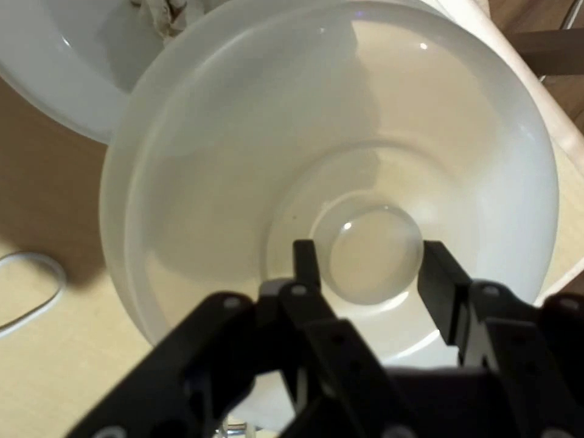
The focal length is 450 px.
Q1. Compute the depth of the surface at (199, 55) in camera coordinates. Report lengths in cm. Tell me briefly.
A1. Depth: 16.0cm.

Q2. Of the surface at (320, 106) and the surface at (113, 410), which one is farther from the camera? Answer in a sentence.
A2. The surface at (320, 106) is further.

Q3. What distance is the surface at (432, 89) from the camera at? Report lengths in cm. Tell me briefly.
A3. About 17.2cm.

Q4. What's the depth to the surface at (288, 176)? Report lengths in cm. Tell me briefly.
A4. About 17.5cm from the camera.

